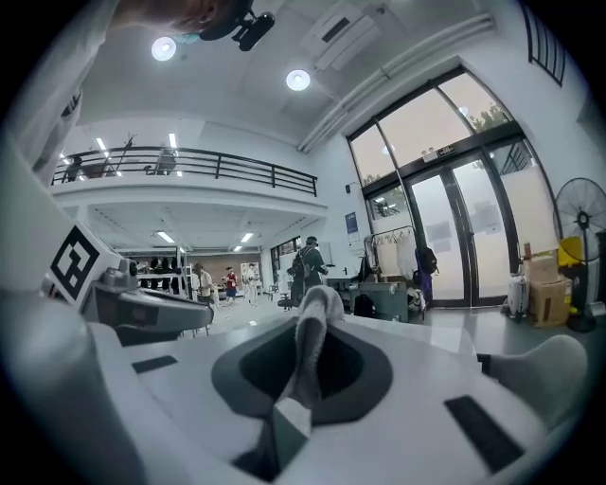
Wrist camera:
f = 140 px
The surface at x=230, y=164 appears at a camera distance of 2.6 m.
In the real scene, the surface at x=275, y=197 and the surface at x=268, y=180 are separated by 0.6 m, point to point.
From where the picture was taken, the surface at x=334, y=149 is about 3.4 m away.
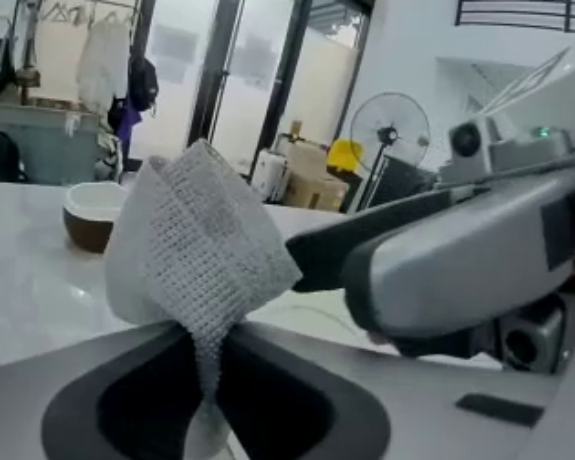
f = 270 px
The surface at x=375, y=198 appears at a camera distance of 3.3 m.
In the real scene, the surface at x=20, y=338 and the surface at x=311, y=190 are separated by 2.5 m, point to point.
From where the picture was taken, the surface at x=214, y=139 is about 2.7 m away.
